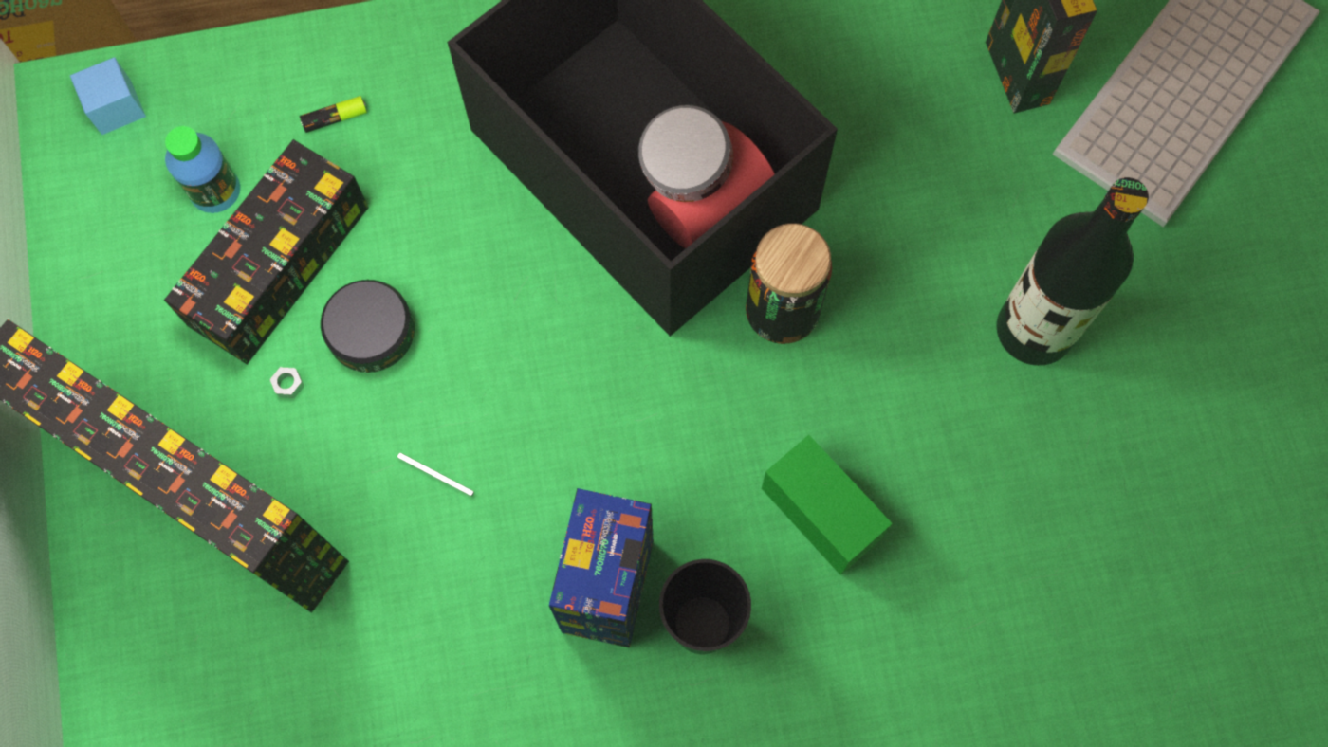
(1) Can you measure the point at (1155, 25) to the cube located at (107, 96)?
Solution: 1.06m
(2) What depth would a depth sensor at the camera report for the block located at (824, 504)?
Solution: 1.29m
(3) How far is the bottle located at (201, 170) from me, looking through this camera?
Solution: 1.38m
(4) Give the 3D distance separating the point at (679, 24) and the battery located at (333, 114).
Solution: 0.36m
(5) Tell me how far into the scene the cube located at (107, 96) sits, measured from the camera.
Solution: 1.44m
